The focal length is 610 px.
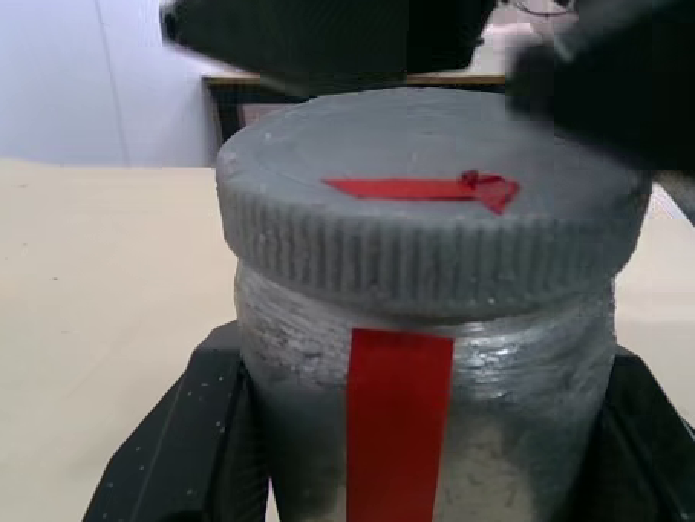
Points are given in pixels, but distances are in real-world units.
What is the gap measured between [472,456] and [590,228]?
25 millimetres

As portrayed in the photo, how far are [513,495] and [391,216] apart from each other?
0.034 metres

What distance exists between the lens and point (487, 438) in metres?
0.060

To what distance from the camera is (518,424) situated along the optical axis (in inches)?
2.36

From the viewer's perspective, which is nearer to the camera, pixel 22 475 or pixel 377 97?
pixel 377 97

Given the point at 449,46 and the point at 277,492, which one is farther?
the point at 449,46

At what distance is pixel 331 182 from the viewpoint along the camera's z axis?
0.062 metres

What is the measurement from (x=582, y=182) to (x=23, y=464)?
0.291 metres

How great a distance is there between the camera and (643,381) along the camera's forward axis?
7.1 centimetres

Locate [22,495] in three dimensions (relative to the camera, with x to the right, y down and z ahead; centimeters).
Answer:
(-14.1, 10.2, 25.6)

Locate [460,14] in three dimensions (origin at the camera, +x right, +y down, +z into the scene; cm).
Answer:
(1.9, -4.2, 10.5)

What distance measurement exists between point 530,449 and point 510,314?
16 mm

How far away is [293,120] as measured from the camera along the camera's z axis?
9.3cm

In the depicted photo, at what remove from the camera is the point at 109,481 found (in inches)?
2.39

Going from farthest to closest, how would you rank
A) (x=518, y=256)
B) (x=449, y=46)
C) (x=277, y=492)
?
1. (x=449, y=46)
2. (x=277, y=492)
3. (x=518, y=256)

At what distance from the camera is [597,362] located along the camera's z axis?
0.064 metres

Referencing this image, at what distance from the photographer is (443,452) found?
0.059 meters

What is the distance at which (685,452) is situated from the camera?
61 millimetres

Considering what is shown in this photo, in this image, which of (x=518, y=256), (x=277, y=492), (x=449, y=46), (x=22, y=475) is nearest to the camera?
(x=518, y=256)

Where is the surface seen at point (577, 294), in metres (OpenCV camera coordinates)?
(0.023, 0.003, 0.058)

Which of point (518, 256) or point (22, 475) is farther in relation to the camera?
point (22, 475)

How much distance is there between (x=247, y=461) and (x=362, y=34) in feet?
0.221
